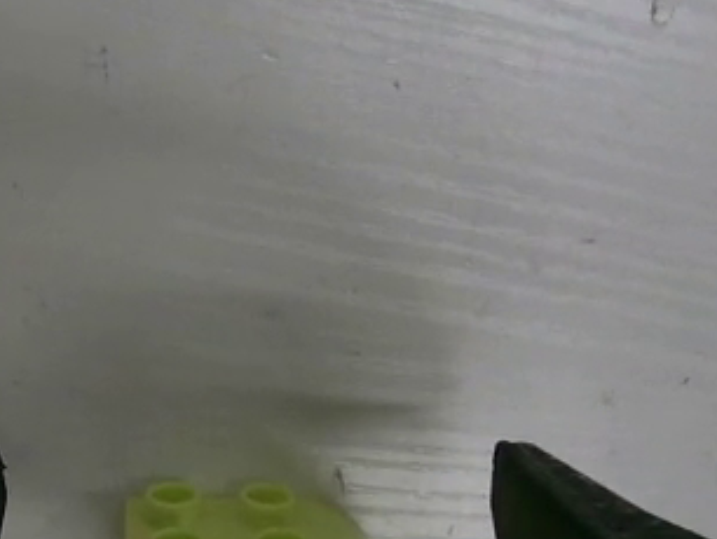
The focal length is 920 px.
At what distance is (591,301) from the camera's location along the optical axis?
0.165 metres

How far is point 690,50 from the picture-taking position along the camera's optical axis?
15.8 cm

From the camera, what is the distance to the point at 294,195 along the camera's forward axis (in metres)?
0.149

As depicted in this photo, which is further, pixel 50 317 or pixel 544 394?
pixel 544 394

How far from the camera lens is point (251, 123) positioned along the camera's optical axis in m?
0.144

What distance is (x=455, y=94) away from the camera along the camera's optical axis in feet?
0.495

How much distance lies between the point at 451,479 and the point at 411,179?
2.18 inches

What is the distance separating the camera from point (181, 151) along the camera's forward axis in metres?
0.143

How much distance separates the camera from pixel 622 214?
0.162 metres

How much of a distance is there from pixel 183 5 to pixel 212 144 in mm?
21

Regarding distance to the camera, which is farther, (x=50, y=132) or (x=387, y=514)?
(x=387, y=514)

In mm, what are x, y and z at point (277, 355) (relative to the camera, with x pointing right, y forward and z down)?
(-14, 154, 15)

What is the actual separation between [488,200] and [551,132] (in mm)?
15

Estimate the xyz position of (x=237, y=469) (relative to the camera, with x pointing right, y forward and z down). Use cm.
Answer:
(-2.1, 15.7, 3.5)

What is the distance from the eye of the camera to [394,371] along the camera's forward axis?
160 mm

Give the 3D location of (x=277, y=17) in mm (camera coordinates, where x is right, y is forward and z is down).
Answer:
(-12, 142, -38)

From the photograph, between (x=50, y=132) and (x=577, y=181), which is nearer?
(x=50, y=132)

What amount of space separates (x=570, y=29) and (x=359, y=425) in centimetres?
7.3

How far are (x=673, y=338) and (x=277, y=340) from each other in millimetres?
72

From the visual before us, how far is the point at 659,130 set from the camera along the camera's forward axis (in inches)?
6.31

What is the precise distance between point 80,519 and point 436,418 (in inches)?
2.56
